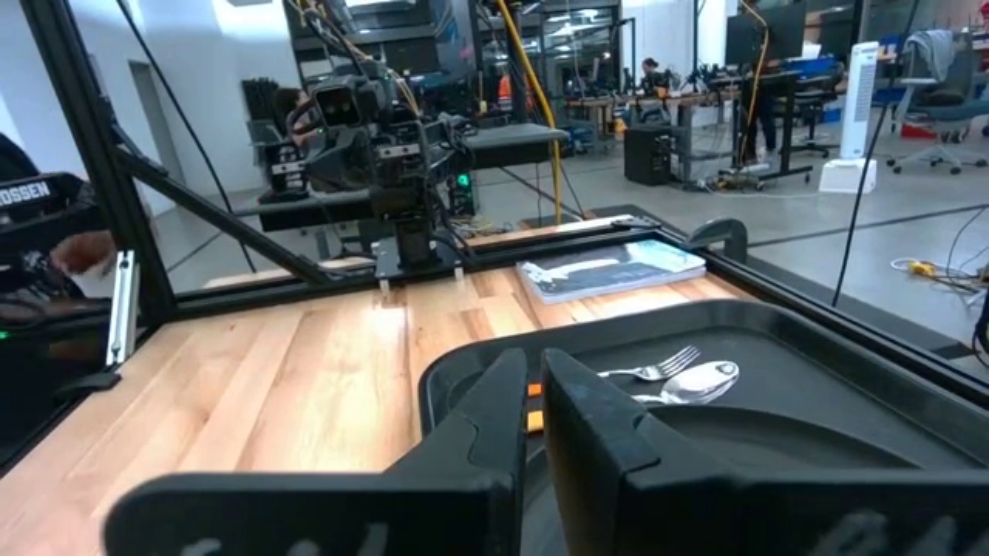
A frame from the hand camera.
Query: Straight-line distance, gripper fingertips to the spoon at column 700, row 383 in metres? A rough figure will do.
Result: About 0.35 meters
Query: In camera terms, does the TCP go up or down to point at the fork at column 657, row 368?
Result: Down
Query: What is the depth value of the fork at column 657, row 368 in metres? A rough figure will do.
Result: About 0.44 meters
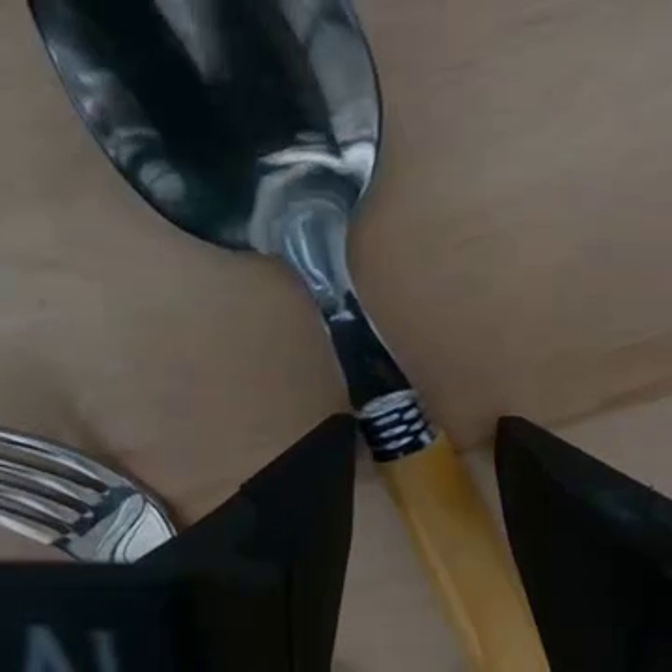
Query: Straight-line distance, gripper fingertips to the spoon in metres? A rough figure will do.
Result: About 0.06 meters
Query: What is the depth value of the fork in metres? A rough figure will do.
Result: About 0.11 meters
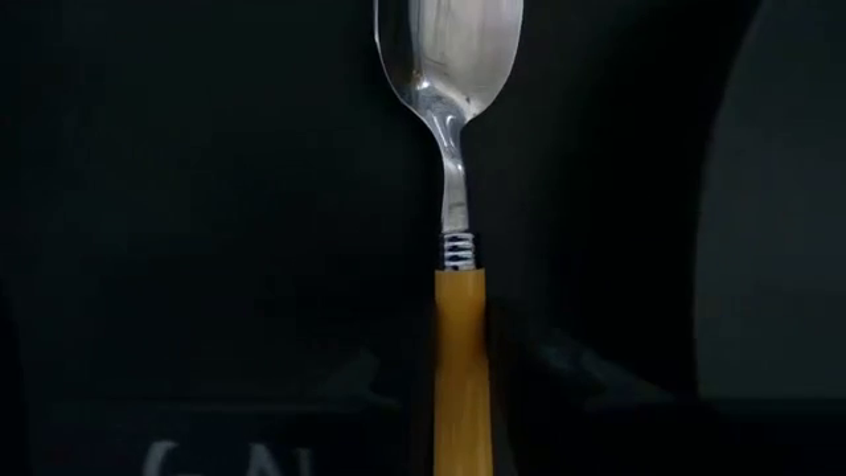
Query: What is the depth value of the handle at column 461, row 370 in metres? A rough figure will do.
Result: About 0.10 meters
